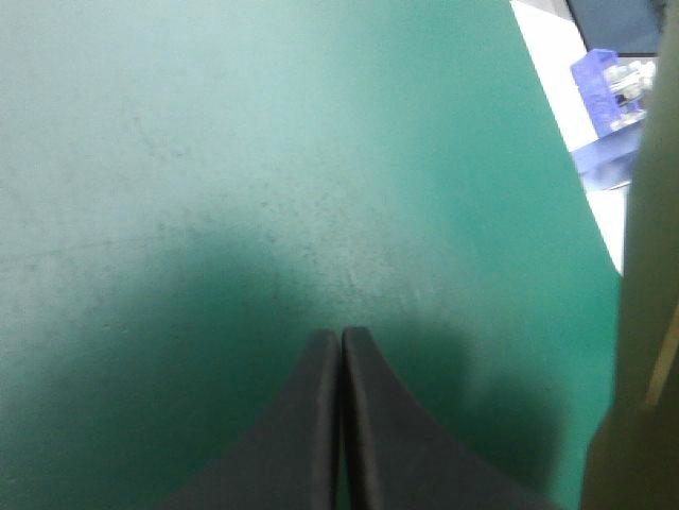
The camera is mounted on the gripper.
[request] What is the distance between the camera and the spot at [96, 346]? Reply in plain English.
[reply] From the viewpoint of this photo, the spot at [96, 346] is 11.0 inches away.
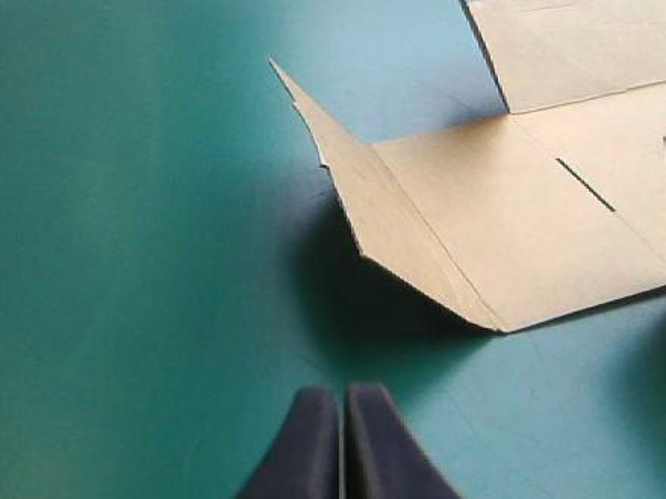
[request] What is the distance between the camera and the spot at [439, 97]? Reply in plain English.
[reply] From the viewpoint of this photo, the spot at [439, 97] is 21.1 inches away.
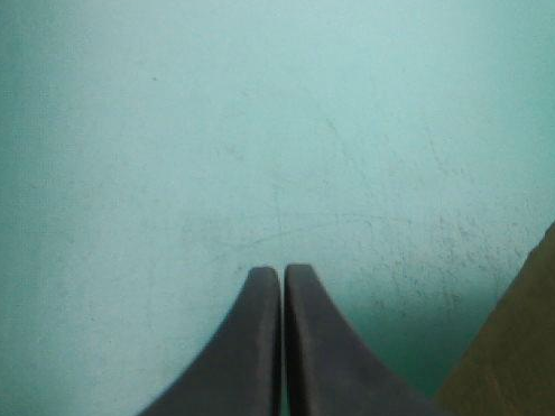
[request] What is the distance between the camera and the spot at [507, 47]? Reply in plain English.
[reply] From the viewpoint of this photo, the spot at [507, 47] is 22.8 inches away.
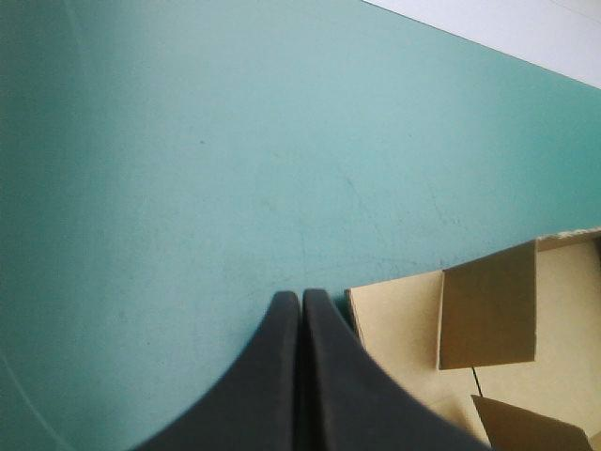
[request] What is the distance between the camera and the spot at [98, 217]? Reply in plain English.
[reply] From the viewpoint of this photo, the spot at [98, 217] is 13.0 inches away.
